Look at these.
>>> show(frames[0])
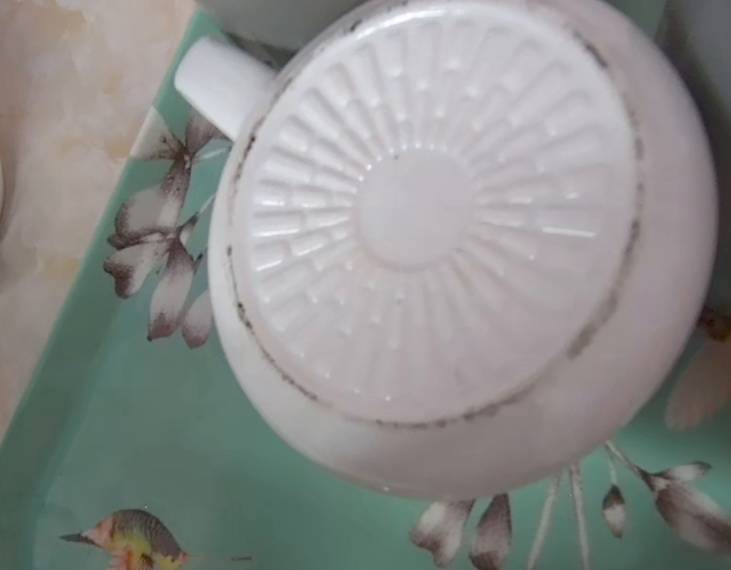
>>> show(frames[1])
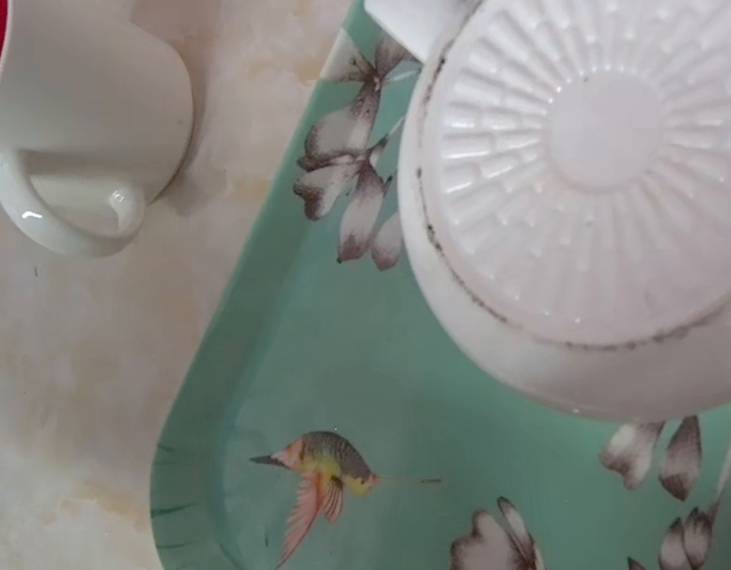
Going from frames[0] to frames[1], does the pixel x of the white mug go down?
No.
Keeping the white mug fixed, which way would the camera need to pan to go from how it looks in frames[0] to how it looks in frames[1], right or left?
Left.
